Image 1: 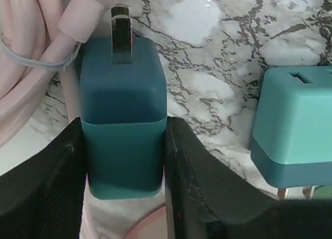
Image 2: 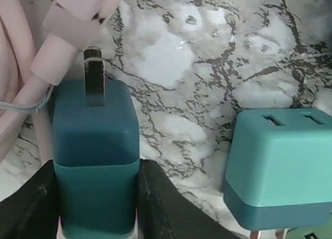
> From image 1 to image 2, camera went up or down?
Up.
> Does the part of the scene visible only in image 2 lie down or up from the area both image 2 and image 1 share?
Up.
